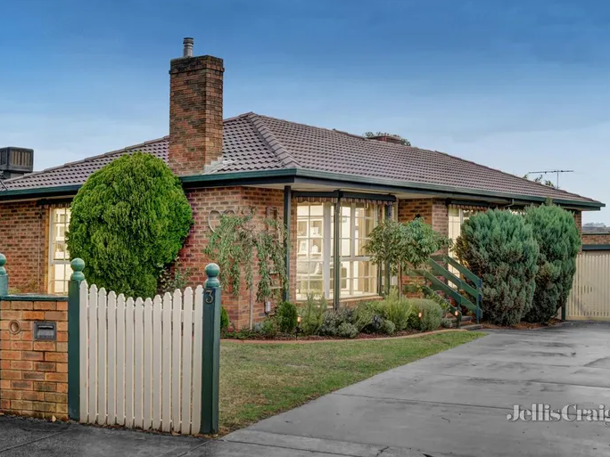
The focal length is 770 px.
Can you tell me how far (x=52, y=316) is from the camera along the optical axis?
729 cm

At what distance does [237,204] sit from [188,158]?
62.1 inches

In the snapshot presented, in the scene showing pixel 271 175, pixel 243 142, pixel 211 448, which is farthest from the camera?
pixel 243 142

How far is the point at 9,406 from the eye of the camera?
24.5ft

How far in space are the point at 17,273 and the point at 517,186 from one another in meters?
13.5

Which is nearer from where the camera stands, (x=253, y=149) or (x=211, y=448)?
(x=211, y=448)

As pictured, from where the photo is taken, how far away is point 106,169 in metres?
14.4

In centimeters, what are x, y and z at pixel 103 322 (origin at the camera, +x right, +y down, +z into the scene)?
(-185, 86, 709)

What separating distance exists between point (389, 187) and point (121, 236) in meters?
5.45

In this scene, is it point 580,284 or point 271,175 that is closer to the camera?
point 271,175

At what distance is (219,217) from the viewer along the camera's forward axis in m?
14.3

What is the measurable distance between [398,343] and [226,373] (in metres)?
4.03

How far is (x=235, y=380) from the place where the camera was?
360 inches

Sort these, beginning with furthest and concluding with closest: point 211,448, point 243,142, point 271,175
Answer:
1. point 243,142
2. point 271,175
3. point 211,448

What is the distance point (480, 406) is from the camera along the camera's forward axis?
7915 millimetres

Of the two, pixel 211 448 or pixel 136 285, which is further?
pixel 136 285

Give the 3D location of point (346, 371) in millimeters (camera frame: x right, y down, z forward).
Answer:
(532, 1840, 9911)

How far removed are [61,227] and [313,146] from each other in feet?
19.4

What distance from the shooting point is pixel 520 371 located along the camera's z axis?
1029 centimetres

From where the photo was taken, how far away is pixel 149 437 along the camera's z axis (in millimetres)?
6626

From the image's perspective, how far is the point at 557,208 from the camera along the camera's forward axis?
17.6 m

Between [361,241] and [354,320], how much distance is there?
3.02 metres

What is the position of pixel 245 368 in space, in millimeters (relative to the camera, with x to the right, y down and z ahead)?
(-772, 1822, 10068)
